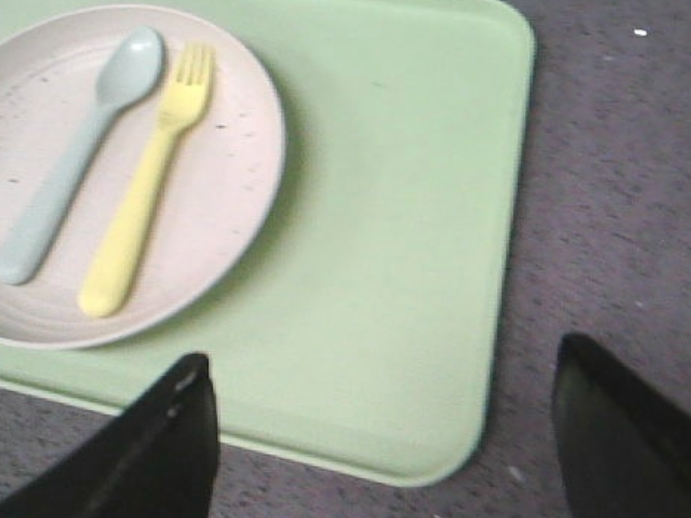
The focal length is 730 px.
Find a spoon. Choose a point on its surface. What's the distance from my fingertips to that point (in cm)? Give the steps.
Where the fingertips would meet: at (396, 399), depth: about 11.7 cm
Spoon: at (130, 74), depth: about 41.4 cm
Forward = object depth - fingertip depth = 41.4 - 11.7 = 29.7 cm
Right of the fingertips: about -14.2 cm
Down from the fingertips: about -10.2 cm
Straight-line distance = sqrt(forward^2 + right^2 + down^2) = sqrt(29.7^2 + (-14.2)^2 + (-10.2)^2) = 34.5 cm
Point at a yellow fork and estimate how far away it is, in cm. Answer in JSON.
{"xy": [185, 96], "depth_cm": 41.0}
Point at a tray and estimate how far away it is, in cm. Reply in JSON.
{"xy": [346, 333], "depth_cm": 34.5}
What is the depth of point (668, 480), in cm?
7.5
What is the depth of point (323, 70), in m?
0.420
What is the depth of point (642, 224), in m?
0.363
